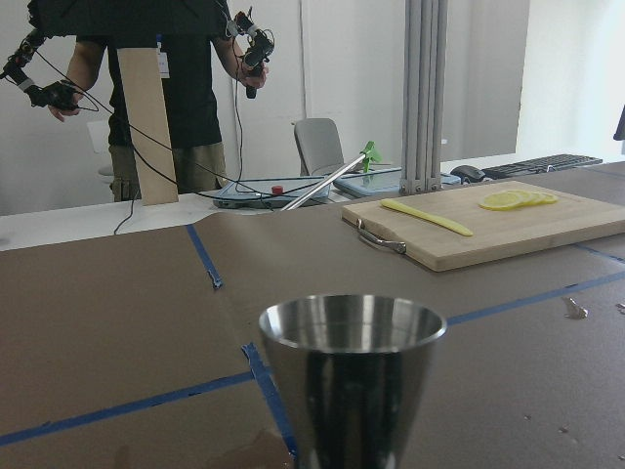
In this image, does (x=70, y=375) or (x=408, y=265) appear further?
(x=408, y=265)

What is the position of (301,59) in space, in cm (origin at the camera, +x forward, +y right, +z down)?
(256.3, -6.5, -100.4)

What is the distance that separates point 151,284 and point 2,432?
8.35 inches

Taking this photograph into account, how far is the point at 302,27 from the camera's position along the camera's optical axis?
2510 mm

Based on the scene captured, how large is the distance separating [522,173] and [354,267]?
3.317 feet

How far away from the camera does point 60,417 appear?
287mm

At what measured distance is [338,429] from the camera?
172 mm

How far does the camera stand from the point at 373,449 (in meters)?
0.174

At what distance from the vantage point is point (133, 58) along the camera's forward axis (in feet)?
3.643

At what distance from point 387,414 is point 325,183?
98.6cm

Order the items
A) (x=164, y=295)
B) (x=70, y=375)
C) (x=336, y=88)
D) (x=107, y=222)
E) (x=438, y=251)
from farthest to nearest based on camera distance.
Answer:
(x=336, y=88) → (x=107, y=222) → (x=438, y=251) → (x=164, y=295) → (x=70, y=375)

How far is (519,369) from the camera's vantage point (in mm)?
311

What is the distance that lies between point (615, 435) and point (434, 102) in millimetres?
578

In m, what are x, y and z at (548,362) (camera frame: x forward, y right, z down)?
(0.317, 0.165, 0.088)

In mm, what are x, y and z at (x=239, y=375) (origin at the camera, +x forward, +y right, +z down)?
(320, -51, 98)

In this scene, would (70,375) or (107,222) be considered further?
(107,222)

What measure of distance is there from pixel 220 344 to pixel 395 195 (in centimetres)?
47.3

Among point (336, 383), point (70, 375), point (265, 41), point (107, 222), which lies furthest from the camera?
point (265, 41)

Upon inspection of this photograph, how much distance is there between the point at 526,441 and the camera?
25.1cm

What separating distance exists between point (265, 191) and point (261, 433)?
0.956 metres

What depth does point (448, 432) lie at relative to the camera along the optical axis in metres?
0.260

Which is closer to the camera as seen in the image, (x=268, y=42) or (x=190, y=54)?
(x=268, y=42)

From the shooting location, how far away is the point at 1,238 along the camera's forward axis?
99.5cm
